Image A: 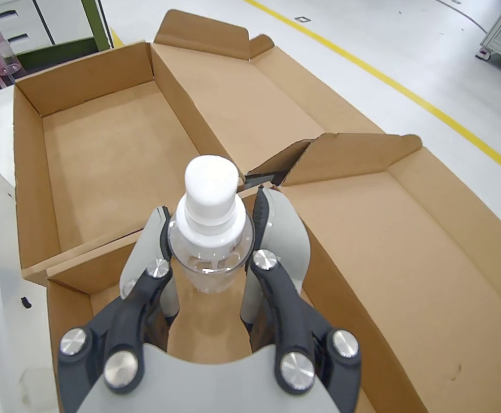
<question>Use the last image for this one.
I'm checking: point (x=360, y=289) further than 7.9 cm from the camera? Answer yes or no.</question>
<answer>Yes</answer>
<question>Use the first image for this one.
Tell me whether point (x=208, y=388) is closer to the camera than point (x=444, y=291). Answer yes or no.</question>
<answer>Yes</answer>
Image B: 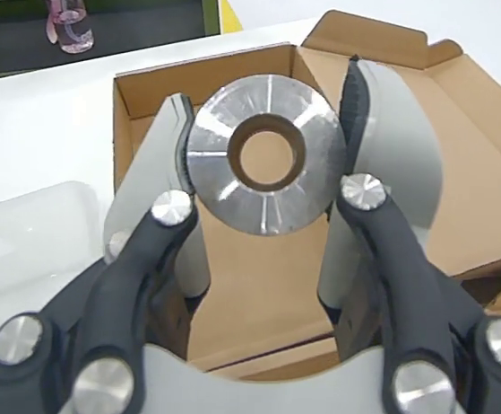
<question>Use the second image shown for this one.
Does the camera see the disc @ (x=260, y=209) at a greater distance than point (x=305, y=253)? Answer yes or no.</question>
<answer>No</answer>
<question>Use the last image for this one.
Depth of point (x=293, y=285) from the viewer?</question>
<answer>I'd say 39.1 cm.</answer>
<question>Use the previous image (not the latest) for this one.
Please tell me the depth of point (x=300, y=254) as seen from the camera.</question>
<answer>Roughly 10.5 cm.</answer>
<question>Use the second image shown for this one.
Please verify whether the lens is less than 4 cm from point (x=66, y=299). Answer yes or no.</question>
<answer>No</answer>
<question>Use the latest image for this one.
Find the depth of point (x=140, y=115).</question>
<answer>Looks like 51.7 cm.</answer>
